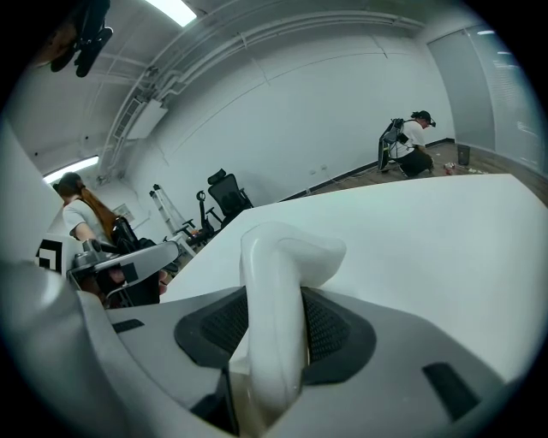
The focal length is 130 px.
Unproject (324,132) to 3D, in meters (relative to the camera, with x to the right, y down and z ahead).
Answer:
(0.825, -1.531, 1.853)

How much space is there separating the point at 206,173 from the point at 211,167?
0.16 meters

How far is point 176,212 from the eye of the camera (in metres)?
2.81

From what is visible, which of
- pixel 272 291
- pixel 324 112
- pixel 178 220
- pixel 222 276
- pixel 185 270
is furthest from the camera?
pixel 178 220

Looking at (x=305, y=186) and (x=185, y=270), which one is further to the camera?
(x=305, y=186)

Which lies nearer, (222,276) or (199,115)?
(222,276)

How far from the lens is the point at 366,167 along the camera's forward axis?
205.7 cm

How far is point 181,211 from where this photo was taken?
277.3 cm

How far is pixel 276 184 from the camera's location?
2.41 meters

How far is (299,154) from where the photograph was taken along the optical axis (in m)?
2.09

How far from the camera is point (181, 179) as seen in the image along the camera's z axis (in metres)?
2.38

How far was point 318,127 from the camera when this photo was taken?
1827 millimetres

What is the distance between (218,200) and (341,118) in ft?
8.27

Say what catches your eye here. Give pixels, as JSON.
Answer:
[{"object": "dish", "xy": [287, 252]}]

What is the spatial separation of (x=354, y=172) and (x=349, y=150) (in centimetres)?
40.9

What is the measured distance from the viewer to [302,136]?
192.9cm

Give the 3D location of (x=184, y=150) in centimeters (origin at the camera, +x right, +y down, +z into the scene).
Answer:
(-183.2, -144.6, 210.1)

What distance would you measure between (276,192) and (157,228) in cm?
330.1
